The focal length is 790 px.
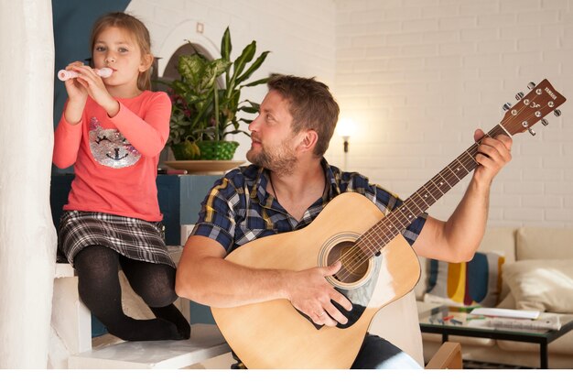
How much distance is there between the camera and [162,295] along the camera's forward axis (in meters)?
2.05

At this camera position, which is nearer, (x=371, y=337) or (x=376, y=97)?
(x=371, y=337)

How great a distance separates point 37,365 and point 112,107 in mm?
636

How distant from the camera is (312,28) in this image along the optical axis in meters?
6.08

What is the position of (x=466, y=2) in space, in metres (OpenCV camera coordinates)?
(1.36, -1.43, 5.98)

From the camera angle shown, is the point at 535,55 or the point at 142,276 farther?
the point at 535,55

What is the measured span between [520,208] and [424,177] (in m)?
0.76

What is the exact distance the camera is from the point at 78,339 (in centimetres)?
203

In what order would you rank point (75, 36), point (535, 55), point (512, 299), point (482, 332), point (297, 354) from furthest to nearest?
1. point (535, 55)
2. point (512, 299)
3. point (482, 332)
4. point (75, 36)
5. point (297, 354)

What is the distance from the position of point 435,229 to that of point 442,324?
2132mm

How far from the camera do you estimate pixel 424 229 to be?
7.11 feet

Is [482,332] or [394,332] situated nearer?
[394,332]

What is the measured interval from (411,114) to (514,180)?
94 cm

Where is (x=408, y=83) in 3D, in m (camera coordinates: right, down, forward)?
(0.95, -0.84, 6.17)

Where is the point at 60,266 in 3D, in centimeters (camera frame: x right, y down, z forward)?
(-57, 19, 198)

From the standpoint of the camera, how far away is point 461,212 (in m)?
2.04

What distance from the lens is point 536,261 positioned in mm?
4938

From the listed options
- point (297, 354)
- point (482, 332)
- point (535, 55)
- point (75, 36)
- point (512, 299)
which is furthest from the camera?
point (535, 55)

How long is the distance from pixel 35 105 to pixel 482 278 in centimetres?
386

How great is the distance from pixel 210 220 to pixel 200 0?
2949 mm

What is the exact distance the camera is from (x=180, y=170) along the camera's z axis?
2.95 meters

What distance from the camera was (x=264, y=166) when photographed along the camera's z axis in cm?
213

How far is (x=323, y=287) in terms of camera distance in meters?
1.86
